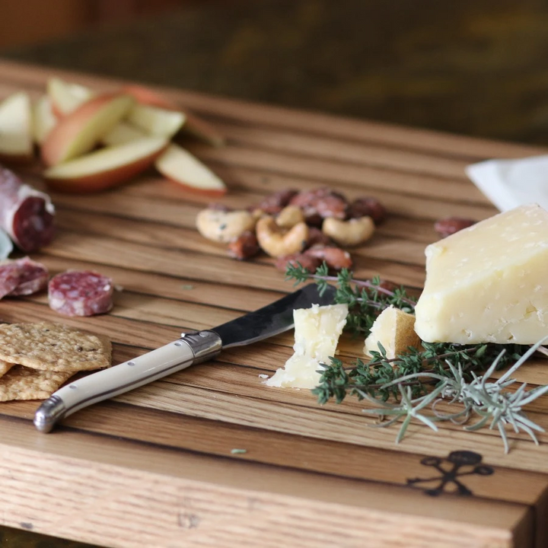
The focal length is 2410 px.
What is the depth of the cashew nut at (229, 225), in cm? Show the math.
Opposite edges: (195, 222), (254, 226)
Actual size ≈ 3.1 cm
Size in pixels = √((254 − 195)² + (226 − 222)²) = 59 px
Depth = focal length × actual size / size in pixels = 2410 × 3.1 / 59 = 126.6 cm
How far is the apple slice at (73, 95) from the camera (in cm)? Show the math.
Opposite edges: (47, 93), (94, 93)
Actual size ≈ 2.8 cm
Size in pixels = 94 − 47 = 47 px
Depth = focal length × actual size / size in pixels = 2410 × 2.8 / 47 = 143.6 cm
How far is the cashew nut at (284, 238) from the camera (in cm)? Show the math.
Opposite edges: (256, 234), (308, 234)
Actual size ≈ 2.7 cm
Size in pixels = 308 − 256 = 52 px
Depth = focal length × actual size / size in pixels = 2410 × 2.7 / 52 = 125.1 cm
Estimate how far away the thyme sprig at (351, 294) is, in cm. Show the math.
Opposite edges: (285, 273), (414, 310)
Actual size ≈ 6.6 cm
Size in pixels = √((414 − 285)² + (310 − 273)²) = 134 px
Depth = focal length × actual size / size in pixels = 2410 × 6.6 / 134 = 118.7 cm
